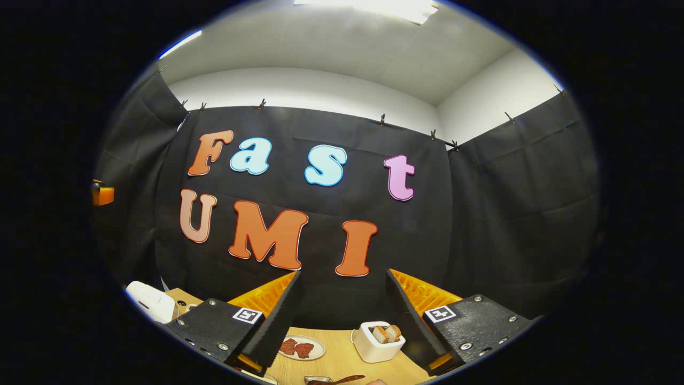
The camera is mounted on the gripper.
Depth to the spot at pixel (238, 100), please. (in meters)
about 1.406 m

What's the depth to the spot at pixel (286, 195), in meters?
about 0.756 m

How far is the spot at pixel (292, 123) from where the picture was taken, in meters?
about 0.881 m

